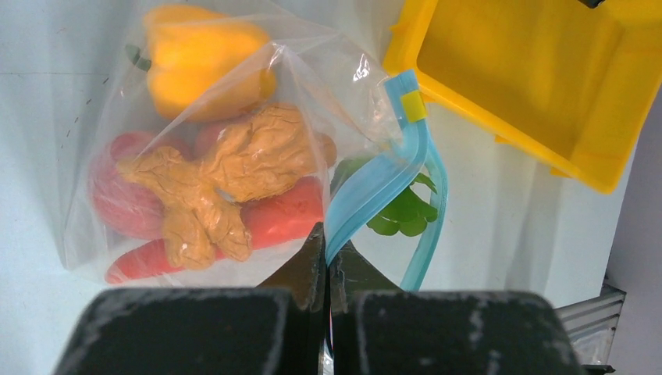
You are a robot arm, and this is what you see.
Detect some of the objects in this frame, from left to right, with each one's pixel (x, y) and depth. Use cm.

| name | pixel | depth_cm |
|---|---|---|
| red round vegetable | [130, 209] | 21.7 |
| yellow bell pepper | [190, 48] | 21.3 |
| brown ginger root | [265, 155] | 21.7 |
| red carrot | [291, 215] | 22.7 |
| green leafy vegetable | [407, 214] | 23.2 |
| yellow plastic bin | [571, 85] | 44.7 |

